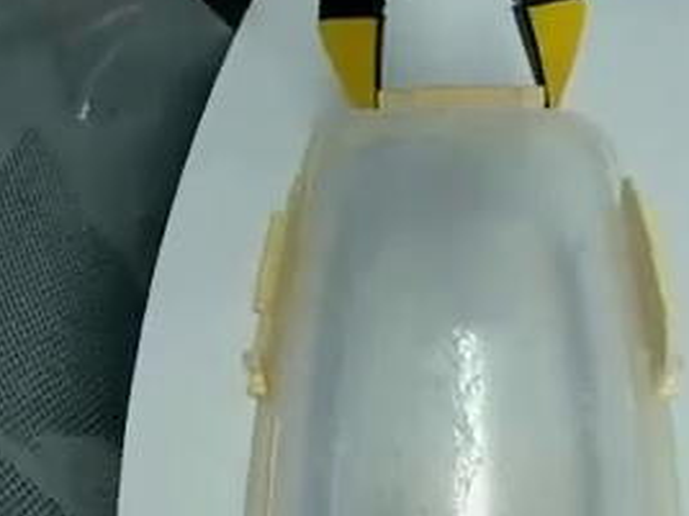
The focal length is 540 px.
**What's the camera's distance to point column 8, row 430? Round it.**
8 inches

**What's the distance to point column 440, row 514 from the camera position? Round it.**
6 inches

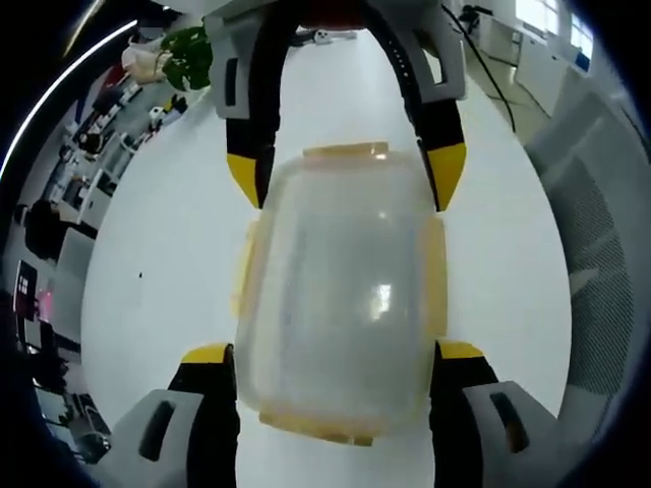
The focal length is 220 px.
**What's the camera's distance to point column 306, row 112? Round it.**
11 inches

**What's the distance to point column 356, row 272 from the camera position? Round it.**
6 inches

